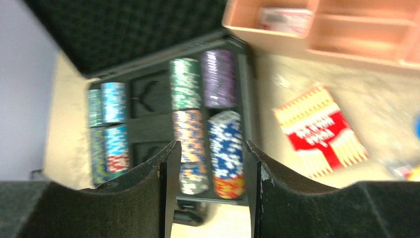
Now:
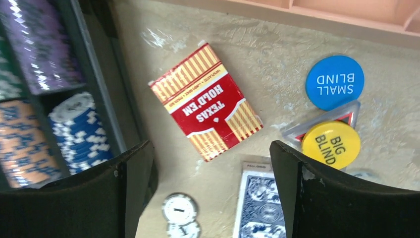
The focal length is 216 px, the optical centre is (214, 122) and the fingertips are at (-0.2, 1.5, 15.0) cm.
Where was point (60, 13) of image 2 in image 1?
[234, 63]
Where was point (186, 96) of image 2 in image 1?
[300, 122]
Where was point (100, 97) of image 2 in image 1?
[243, 114]
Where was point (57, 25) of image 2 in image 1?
[231, 69]
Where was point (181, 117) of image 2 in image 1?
[294, 137]
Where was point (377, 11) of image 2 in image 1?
out of view
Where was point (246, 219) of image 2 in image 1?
out of view
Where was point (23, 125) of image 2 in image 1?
[196, 125]
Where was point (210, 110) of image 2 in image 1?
[320, 136]
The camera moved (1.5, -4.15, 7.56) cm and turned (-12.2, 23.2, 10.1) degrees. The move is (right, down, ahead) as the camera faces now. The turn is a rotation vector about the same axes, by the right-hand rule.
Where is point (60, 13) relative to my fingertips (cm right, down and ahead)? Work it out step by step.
Match in image 1: (234, 63)
Lens distortion: small
With the camera's turn undone = (234, 63) rotated by (12.2, -23.2, -10.1) degrees = (125, 9)
Parallax in x = 125 - 60 = 65 px
Pixels from centre = 125 - 214 = -89 px
Depth = (focal length * move right - pixels from centre * move ahead) / parallax = (216 * 1.5 - (-89) * 7.56) / 65 = (324 - (-672.84)) / 65 = 996.84 / 65 = 15.3 cm
Right of the camera ~ -11.1 cm
Down from the camera ~ -7.9 cm
From the fingertips = (right, down, depth) - fingertips = (-11.1, -7.9, 15.3) - (-0.2, 1.5, 15.0) = (-10.9, -9.4, 0.3) cm
Would the fingertips close on that exact spot? no
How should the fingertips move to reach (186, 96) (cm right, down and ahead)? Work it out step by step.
Match in image 1: (300, 122)
Lens distortion: small
With the camera's turn undone = (300, 122) rotated by (12.2, -23.2, -10.1) degrees = (204, 70)
Parallax in y = 70 - 96 = -26 px
Pixels from centre = 70 - 122 = -52 px
Depth = (focal length * move down - pixels from centre * move ahead) / parallax = (216 * (-4.15) - (-52) * 7.56) / (-26) = (-896.4 - (-393.12)) / (-26) = -503.28 / (-26) = 19.4 cm
Right of the camera = (x - centre x) * depth / focal length = (186 - 214) * 19.4 / 216 = -2.5 cm
Down from the camera = (y - centre y) * depth / focal length = (96 - 122) * 19.4 / 216 = -2.3 cm
From the fingertips = (right, down, depth) - fingertips = (-2.5, -2.3, 19.4) - (-0.2, 1.5, 15.0) = (-2.3, -3.8, 4.4) cm
Would the fingertips close on that exact spot? no
